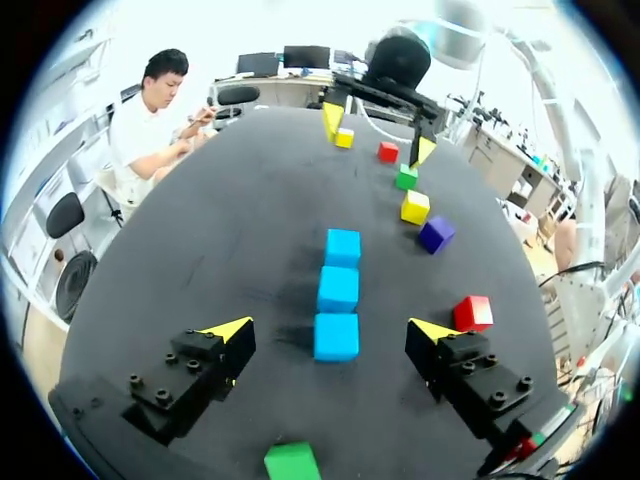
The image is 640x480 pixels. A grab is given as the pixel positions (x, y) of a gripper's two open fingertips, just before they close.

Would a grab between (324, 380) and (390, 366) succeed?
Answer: No

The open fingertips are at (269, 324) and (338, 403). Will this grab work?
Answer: No

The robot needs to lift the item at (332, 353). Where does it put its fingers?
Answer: [[298, 340], [365, 341]]

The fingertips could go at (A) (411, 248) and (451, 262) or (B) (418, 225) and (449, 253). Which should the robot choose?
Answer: B

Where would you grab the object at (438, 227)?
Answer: [[413, 231], [451, 247]]

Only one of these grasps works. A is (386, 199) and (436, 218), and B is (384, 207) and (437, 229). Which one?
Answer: A

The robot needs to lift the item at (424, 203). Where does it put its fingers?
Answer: [[394, 206], [429, 218]]

